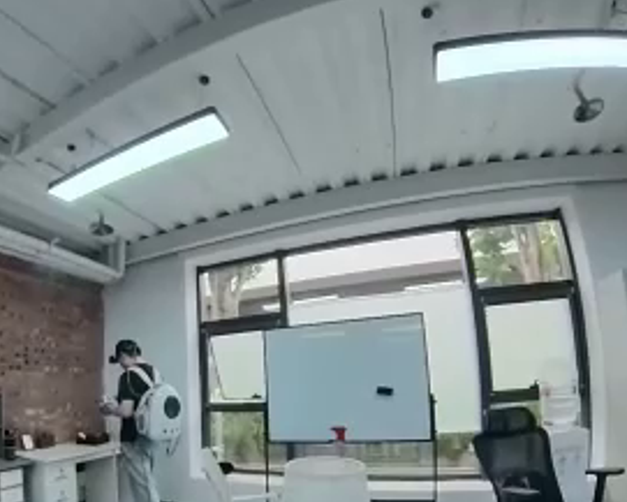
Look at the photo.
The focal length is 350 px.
[request] Camera distance of the surface at (278, 232) (m)?
[reply] 3.46 metres
[request] Measure how far the surface at (463, 255) and the surface at (278, 232) are from each other. Report lengths in m.
[reply] 1.70 metres
[request] Is the camera more than 1 metre away from the surface at (463, 255)?
[reply] yep
